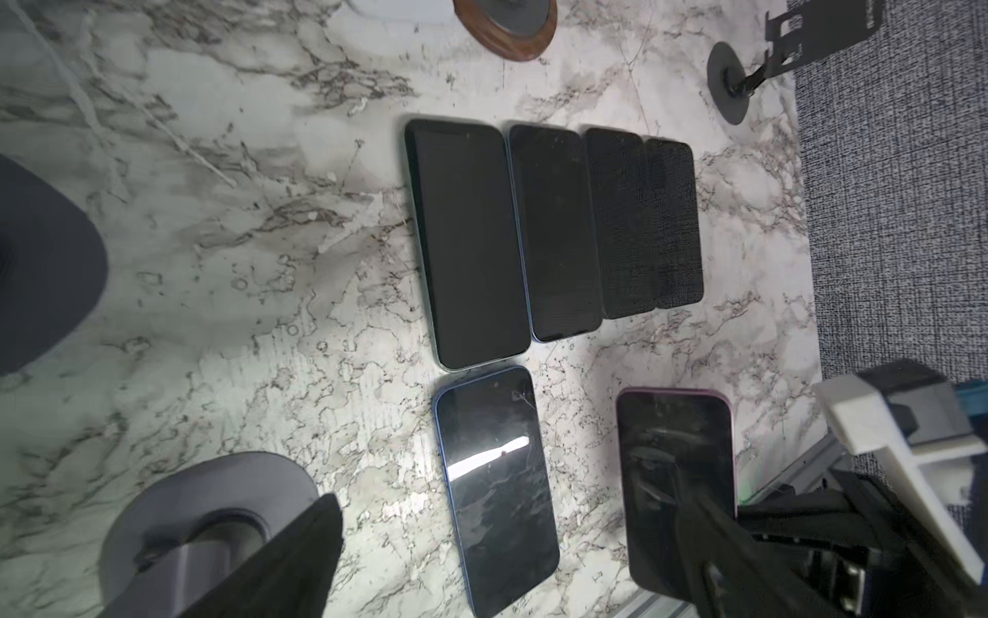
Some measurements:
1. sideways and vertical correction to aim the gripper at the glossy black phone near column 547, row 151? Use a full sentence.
Lining up the fingers on the glossy black phone near column 547, row 151 means moving them 3.2 centimetres to the right and 7.5 centimetres up.
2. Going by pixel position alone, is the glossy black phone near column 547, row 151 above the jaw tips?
Yes.
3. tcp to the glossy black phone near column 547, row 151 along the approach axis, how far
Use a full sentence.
The forward offset of the glossy black phone near column 547, row 151 from the gripper's fingertips along the gripper's axis is 21.8 centimetres.
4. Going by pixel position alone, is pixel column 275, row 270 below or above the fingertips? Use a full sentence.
In the photo, pixel column 275, row 270 is above the fingertips.
